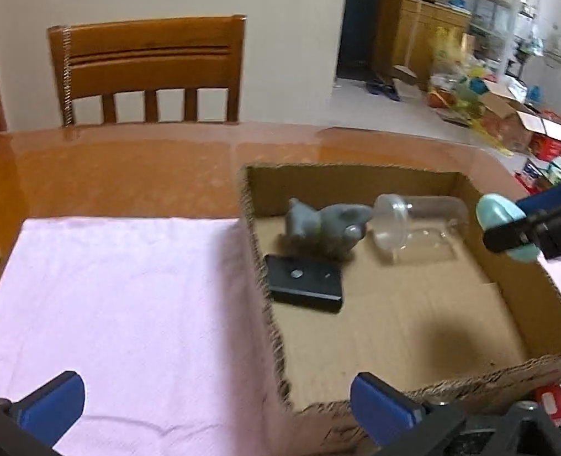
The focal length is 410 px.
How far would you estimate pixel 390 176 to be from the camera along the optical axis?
410mm

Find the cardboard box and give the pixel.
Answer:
(416, 392)

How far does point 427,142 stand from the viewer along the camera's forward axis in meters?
0.669

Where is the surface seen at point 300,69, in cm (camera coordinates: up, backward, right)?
(81.3, -200.8, 12.2)

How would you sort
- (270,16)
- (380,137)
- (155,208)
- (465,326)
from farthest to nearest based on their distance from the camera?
(270,16), (380,137), (155,208), (465,326)

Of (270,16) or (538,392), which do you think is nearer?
(538,392)

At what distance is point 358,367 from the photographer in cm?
27.9

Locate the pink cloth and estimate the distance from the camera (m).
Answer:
(123,305), 0.311 m

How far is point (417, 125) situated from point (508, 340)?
280.2 cm

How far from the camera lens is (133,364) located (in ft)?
0.885

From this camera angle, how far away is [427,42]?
11.103ft

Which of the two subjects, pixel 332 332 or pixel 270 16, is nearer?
pixel 332 332

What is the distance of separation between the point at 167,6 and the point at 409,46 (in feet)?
8.229

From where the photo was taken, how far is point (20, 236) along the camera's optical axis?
358mm

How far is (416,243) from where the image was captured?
40.1 centimetres

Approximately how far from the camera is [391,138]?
65.3cm

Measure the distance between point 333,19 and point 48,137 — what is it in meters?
1.725

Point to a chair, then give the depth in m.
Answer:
(148, 67), 0.730 m

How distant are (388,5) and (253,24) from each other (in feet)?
7.252

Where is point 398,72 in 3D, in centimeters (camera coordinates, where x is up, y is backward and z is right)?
(144.3, -352.6, 111.8)
